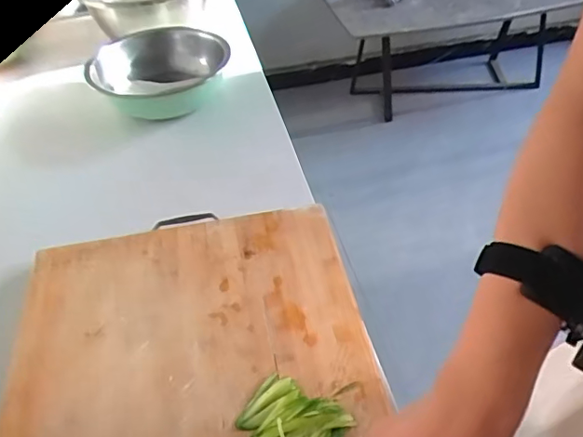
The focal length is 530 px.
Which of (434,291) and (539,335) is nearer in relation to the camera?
(539,335)

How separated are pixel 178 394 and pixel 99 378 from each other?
0.273 ft

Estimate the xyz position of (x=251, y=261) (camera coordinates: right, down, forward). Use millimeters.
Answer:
(-47, 51, 620)

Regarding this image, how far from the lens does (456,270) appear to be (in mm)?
1601

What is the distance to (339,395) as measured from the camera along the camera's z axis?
50.0cm

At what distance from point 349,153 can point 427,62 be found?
2.632ft

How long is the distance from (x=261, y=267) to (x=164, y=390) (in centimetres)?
17.5

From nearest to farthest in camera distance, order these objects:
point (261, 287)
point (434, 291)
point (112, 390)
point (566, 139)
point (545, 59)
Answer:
point (566, 139) < point (112, 390) < point (261, 287) < point (434, 291) < point (545, 59)

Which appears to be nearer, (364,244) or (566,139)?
(566,139)

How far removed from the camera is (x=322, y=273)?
60.7cm

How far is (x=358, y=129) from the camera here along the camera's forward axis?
2.03 m

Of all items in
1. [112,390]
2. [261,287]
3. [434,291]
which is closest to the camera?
[112,390]

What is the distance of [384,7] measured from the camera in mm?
1934

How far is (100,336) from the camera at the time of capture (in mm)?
556

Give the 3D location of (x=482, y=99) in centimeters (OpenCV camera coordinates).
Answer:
(81.8, -51.2, 225.4)

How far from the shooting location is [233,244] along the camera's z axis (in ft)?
2.09

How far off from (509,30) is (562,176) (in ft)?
7.90

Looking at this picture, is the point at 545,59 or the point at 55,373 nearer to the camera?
the point at 55,373

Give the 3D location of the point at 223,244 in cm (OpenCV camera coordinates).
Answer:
(-8.3, 3.1, 63.9)

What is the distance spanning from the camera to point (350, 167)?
1.88 meters

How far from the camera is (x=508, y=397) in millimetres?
311

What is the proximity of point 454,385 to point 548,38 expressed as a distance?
268.4 cm

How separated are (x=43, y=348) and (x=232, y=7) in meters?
0.83
